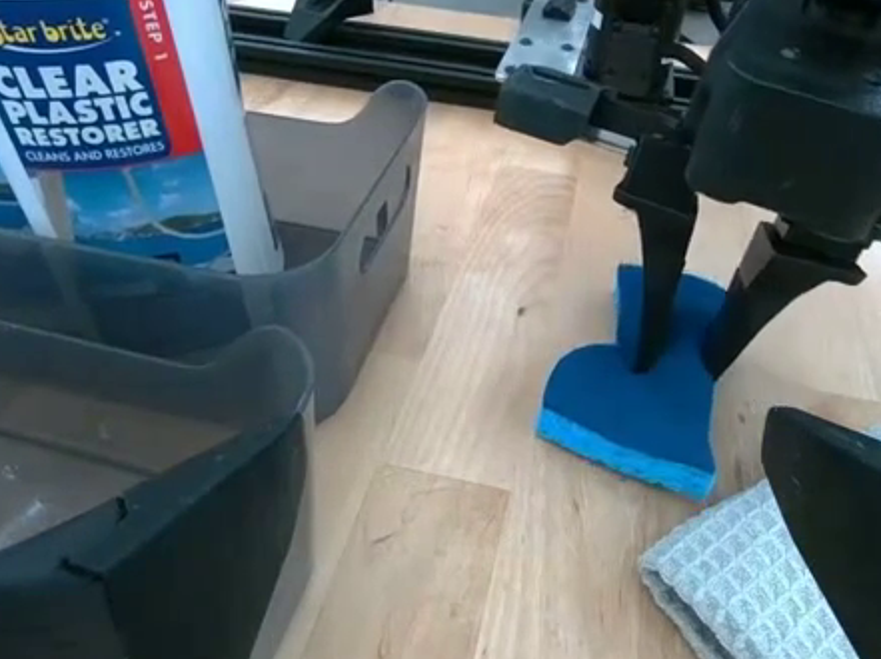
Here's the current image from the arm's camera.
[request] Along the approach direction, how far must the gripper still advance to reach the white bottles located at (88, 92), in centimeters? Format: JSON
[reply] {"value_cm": 8.5}
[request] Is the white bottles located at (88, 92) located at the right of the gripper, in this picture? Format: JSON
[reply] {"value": false}
